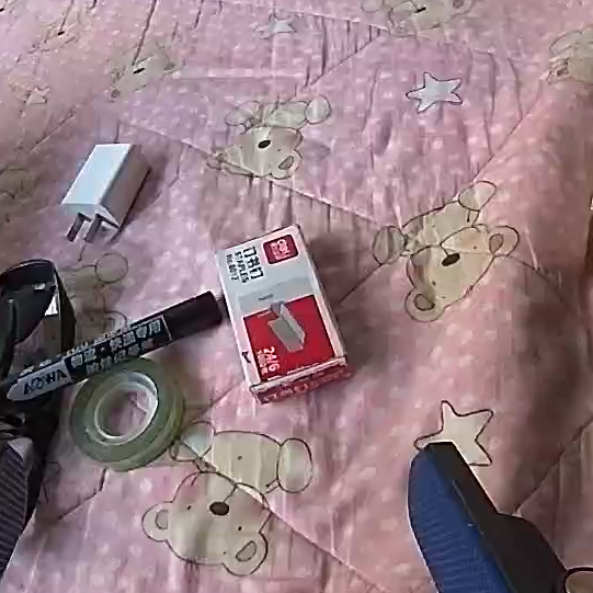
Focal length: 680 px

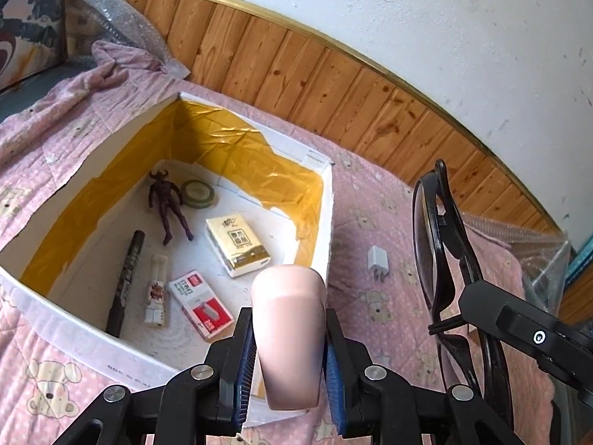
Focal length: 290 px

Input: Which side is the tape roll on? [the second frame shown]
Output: left
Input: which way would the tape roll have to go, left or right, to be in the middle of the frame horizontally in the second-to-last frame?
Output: right
